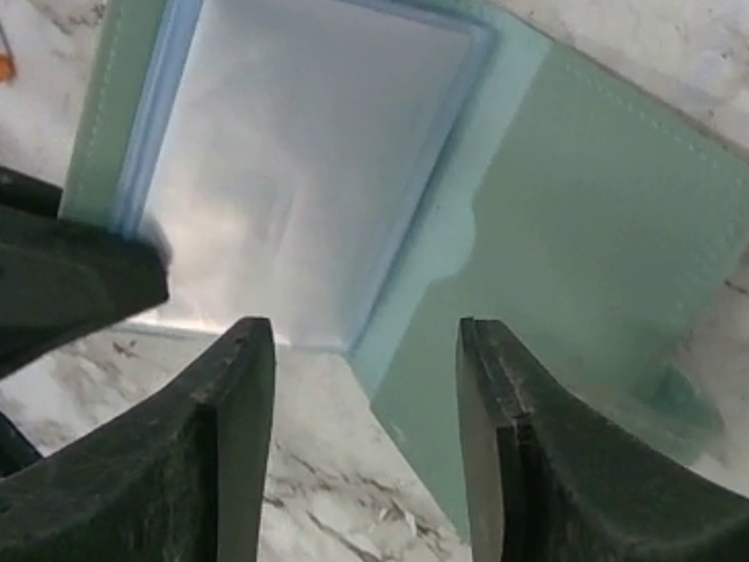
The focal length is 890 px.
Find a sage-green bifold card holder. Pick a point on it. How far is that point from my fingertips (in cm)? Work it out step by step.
Where the fingertips would meet: at (367, 335), depth ≈ 14.9 cm
Sage-green bifold card holder: at (392, 173), depth ≈ 20.8 cm
Ahead = object depth - fingertip depth = 20.8 - 14.9 = 5.9 cm
Right of the fingertips ≈ 0.3 cm
Down from the fingertips ≈ -3.1 cm
Total distance = √(ahead² + right² + down²) = √(5.9² + 0.3² + (-3.1)²) = 6.7 cm
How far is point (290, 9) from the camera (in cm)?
17.6
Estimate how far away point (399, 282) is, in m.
0.222
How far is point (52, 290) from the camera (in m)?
0.189
